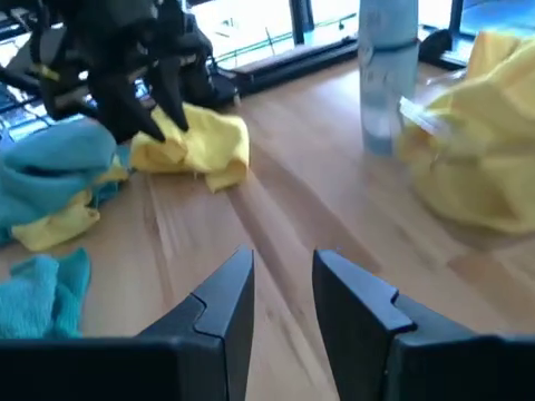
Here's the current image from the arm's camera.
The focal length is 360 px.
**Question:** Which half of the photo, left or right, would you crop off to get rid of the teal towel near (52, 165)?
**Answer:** left

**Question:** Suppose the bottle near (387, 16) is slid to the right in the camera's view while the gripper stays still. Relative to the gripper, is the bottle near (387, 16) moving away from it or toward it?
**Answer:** away from it

